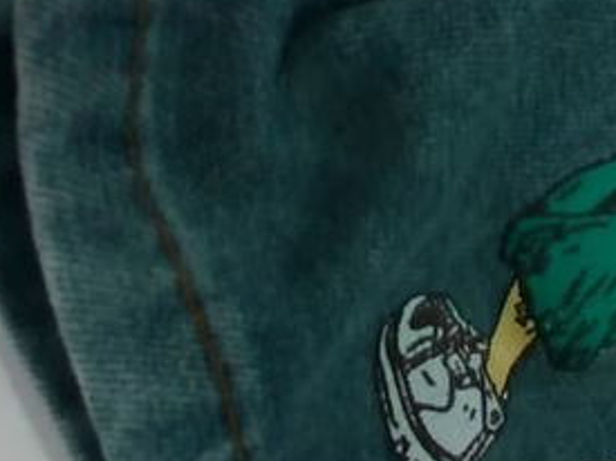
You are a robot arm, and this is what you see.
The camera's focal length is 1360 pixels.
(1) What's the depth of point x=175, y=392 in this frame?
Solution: 159 mm.
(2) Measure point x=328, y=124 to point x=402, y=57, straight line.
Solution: 13 mm.
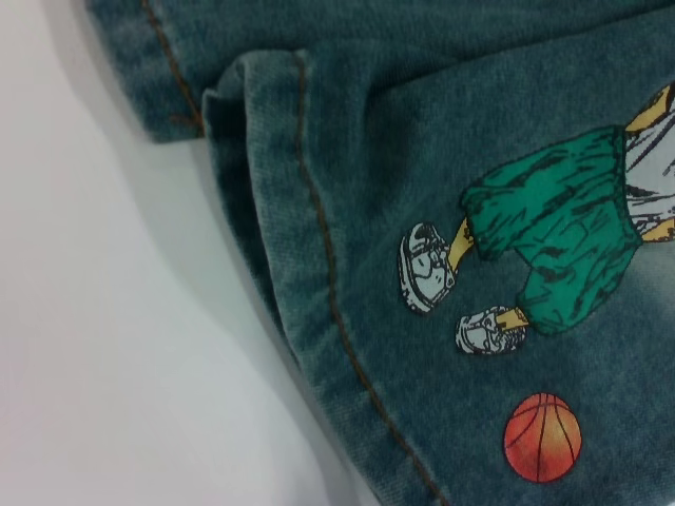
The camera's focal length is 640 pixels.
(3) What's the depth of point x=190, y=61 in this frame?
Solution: 158 mm.
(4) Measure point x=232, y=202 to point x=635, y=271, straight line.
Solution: 135 mm.
